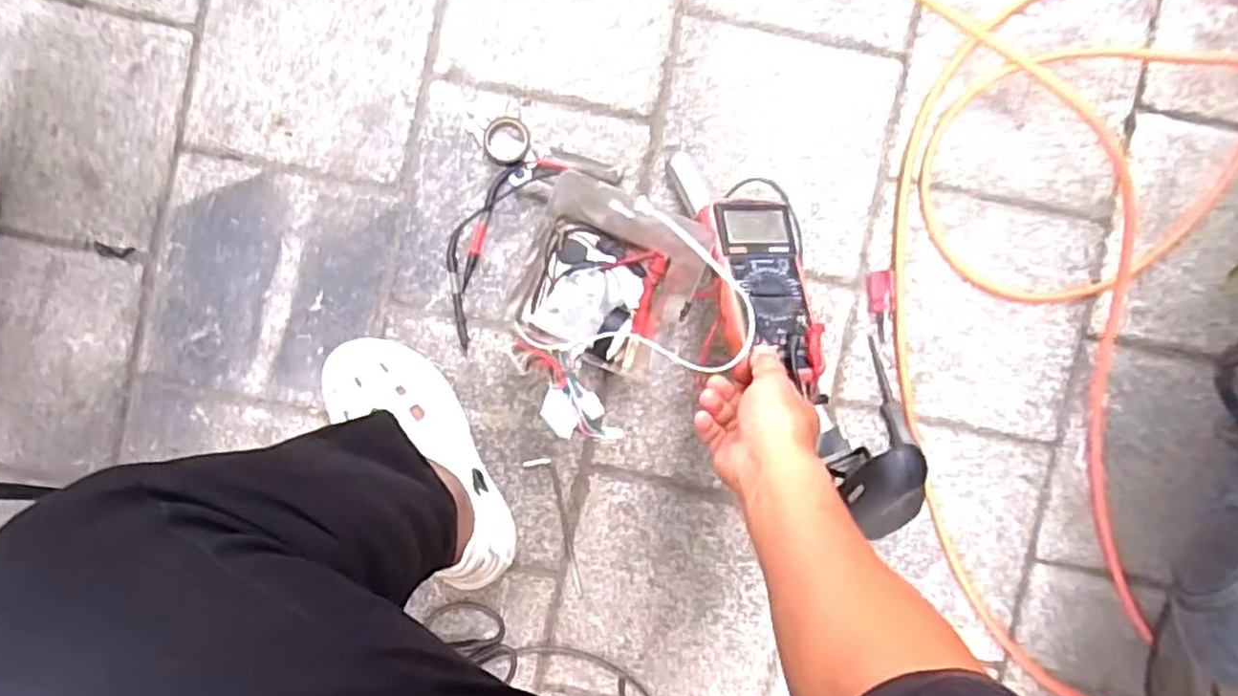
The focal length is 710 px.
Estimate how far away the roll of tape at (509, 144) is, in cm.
76.8
